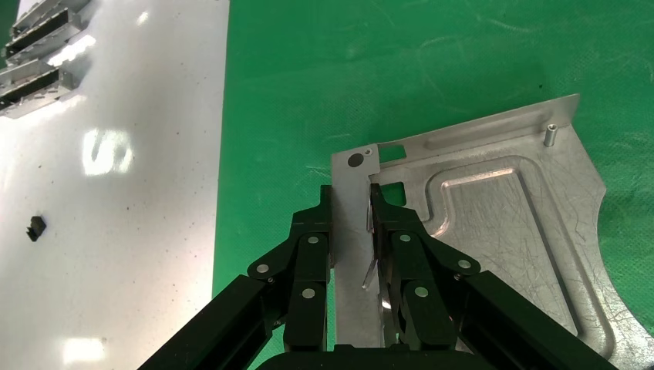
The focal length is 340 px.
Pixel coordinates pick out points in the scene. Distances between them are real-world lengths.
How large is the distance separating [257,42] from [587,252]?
0.690 feet

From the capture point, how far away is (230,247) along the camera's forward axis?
7.48 inches

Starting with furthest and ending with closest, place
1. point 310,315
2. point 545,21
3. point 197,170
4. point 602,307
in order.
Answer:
point 197,170 → point 545,21 → point 602,307 → point 310,315

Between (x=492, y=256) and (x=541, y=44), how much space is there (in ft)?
0.351

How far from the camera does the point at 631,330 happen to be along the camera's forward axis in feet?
0.418

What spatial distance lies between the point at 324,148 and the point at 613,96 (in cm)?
13.6

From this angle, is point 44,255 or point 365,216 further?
point 44,255

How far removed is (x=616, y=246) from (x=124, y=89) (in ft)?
1.575

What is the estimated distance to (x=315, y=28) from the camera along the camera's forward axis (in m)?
0.206

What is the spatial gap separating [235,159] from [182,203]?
18.0 cm

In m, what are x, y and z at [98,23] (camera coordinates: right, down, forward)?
(-0.309, -0.224, 0.448)

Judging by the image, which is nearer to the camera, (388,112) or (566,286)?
(566,286)

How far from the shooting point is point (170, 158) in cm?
36.6

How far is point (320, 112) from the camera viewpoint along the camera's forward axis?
192 mm

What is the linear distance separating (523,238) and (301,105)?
0.133m

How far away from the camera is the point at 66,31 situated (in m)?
0.449

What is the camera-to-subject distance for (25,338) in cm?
40.4

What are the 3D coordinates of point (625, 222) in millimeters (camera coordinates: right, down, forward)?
(122, 14, 137)

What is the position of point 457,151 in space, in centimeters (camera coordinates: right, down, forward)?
(6.3, -1.8, 16.4)

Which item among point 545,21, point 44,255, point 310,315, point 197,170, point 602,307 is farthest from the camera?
point 44,255

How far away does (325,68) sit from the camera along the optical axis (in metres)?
0.197

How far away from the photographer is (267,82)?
0.680 feet

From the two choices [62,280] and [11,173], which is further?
[11,173]
